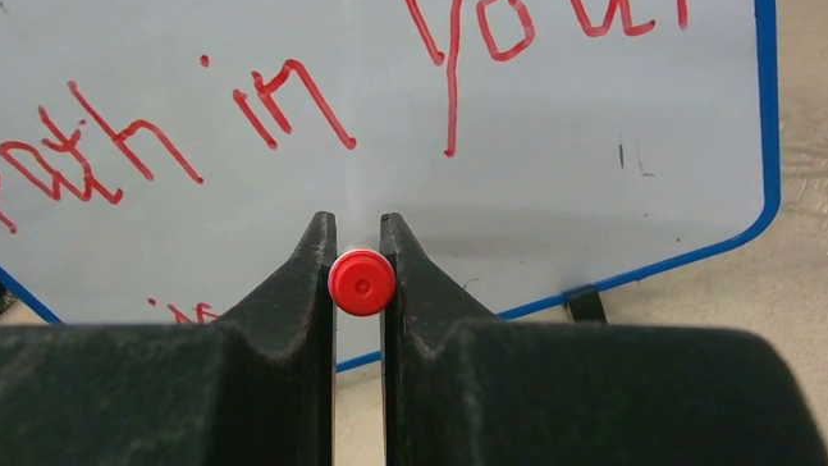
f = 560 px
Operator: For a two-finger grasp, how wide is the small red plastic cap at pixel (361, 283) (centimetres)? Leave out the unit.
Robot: 1.1
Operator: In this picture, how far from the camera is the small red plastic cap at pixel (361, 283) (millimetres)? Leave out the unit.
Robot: 91
